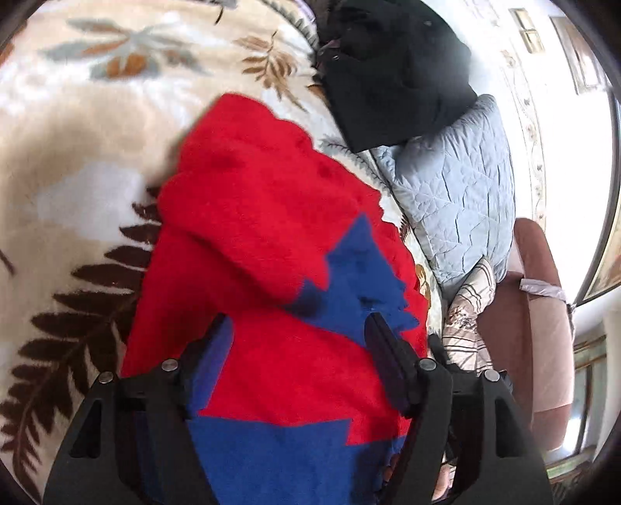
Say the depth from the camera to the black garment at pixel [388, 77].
It's roughly 28.7 cm from the lens.
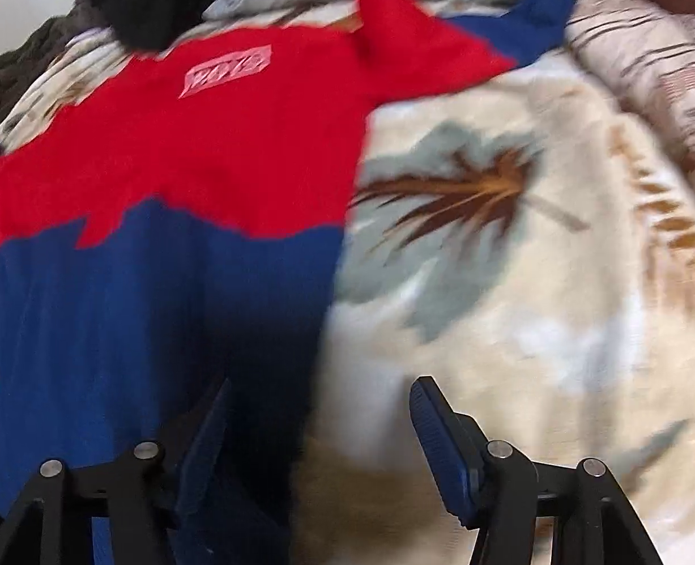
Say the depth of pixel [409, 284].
It's roughly 14.8 cm from the lens.
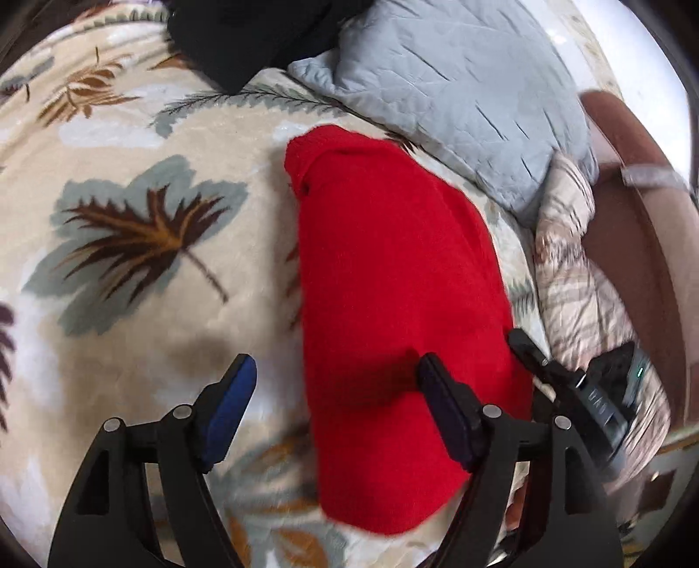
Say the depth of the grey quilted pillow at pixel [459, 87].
It's roughly 24.8 cm from the lens.
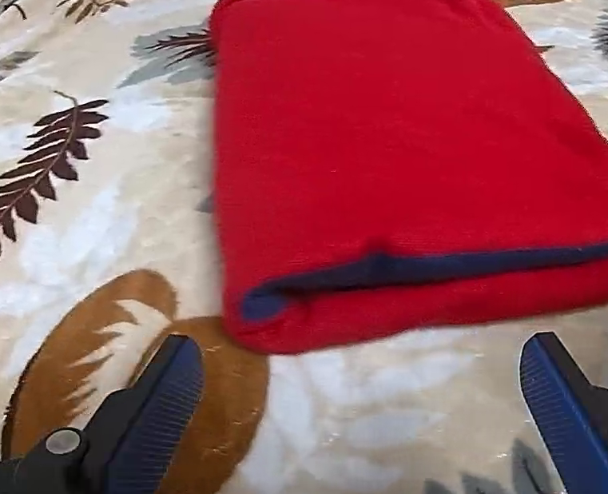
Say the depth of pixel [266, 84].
It's roughly 22.5 cm from the lens.
